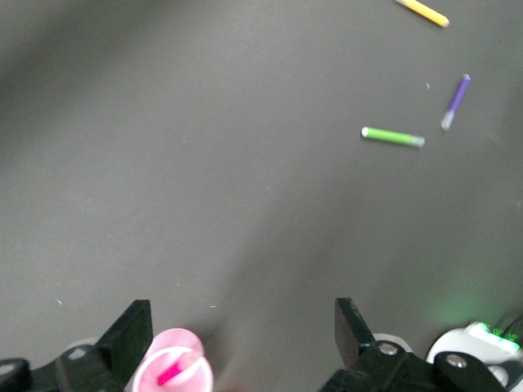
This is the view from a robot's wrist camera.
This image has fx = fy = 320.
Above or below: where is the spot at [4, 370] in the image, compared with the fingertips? below
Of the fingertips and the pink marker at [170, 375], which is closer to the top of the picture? the fingertips
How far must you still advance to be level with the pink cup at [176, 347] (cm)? 21.0
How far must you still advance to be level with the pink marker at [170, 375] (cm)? 23.4
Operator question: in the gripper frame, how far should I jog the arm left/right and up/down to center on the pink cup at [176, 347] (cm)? 9.8 to the left, 13.8 down
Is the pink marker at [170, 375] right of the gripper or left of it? left
